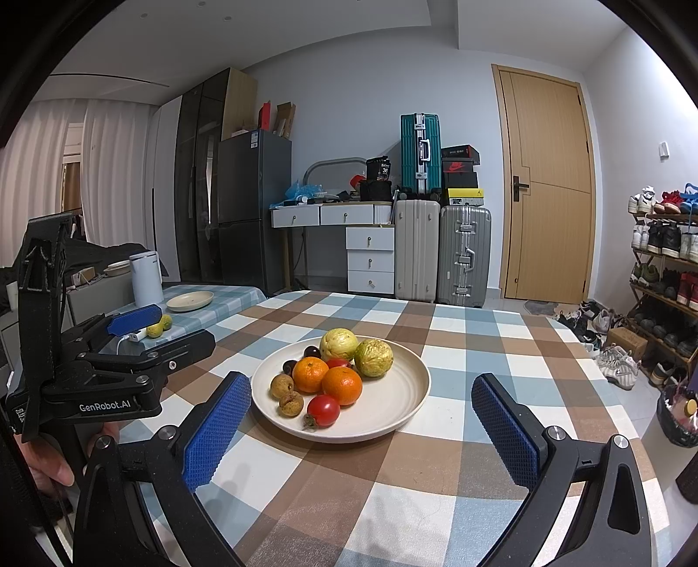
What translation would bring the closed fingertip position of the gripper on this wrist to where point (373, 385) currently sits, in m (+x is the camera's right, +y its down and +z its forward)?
(0.013, 0.063, 0.177)

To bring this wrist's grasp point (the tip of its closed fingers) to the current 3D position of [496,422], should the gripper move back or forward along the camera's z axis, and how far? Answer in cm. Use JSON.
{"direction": "back", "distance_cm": 5.2}

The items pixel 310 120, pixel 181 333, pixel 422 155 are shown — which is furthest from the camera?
pixel 310 120

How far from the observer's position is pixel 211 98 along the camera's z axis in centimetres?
184.8

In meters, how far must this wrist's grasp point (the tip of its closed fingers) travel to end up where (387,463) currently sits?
0.125

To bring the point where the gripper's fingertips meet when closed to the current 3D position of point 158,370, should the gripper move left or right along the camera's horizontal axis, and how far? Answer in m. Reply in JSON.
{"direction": "left", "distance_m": 0.109}

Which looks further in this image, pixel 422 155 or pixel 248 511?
pixel 422 155

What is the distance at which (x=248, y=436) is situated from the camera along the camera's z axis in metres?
0.221

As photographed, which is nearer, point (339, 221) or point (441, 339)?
point (441, 339)

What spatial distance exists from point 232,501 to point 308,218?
1973 millimetres

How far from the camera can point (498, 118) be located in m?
1.732

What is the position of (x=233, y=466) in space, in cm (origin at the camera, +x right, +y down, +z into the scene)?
(-11.2, 14.4, 18.3)

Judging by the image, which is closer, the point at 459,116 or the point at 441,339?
the point at 441,339

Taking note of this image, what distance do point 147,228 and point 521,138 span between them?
433.1cm

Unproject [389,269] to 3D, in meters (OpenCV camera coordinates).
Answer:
(0.200, -0.227, 1.920)

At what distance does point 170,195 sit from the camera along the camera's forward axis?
2338 mm

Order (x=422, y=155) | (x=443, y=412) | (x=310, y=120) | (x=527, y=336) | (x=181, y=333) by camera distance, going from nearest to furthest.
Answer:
(x=443, y=412)
(x=527, y=336)
(x=181, y=333)
(x=422, y=155)
(x=310, y=120)

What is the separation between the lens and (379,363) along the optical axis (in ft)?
0.990

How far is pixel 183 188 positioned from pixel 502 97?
334.8cm

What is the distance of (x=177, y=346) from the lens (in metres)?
0.134

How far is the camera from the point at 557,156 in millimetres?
1675

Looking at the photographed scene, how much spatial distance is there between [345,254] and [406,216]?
84.0 cm

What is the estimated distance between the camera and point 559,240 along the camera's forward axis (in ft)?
6.302

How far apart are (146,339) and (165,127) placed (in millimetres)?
3224

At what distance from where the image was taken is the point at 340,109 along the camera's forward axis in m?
2.063

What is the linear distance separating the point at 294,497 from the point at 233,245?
7.972 feet

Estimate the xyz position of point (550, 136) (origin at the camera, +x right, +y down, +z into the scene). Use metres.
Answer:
(1.720, -1.506, 1.632)
